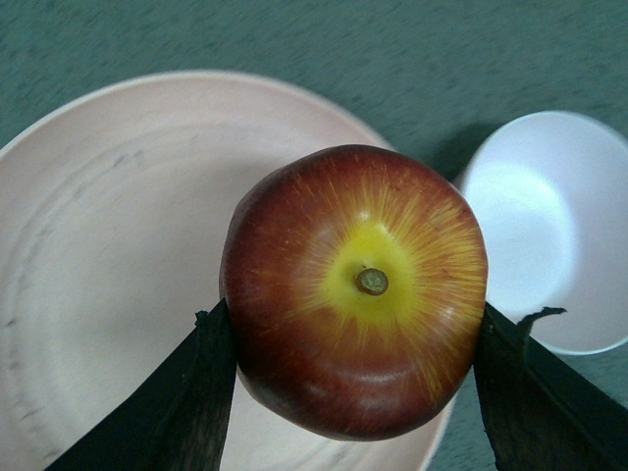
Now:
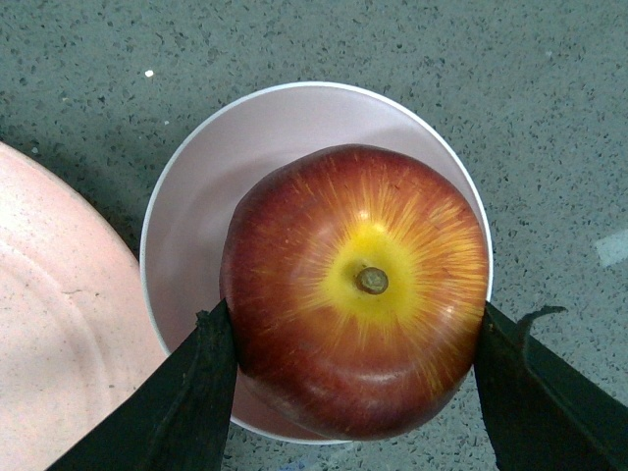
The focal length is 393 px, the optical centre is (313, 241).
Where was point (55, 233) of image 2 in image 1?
hidden
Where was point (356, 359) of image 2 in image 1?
moved
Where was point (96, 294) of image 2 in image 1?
hidden
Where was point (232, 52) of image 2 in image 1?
[464, 82]
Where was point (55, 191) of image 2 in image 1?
hidden
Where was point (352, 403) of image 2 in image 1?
moved
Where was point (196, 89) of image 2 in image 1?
[442, 105]
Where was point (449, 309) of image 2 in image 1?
moved
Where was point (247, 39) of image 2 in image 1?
[474, 74]
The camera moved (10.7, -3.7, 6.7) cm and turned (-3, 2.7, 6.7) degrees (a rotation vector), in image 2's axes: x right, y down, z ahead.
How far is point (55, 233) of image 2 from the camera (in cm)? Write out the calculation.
Match in image 1: hidden, so can't triangulate
Estimated depth ≈ 13.4 cm
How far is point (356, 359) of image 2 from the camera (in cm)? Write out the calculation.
Match in image 1: it moved, so can't triangulate
Estimated depth ≈ 8.4 cm
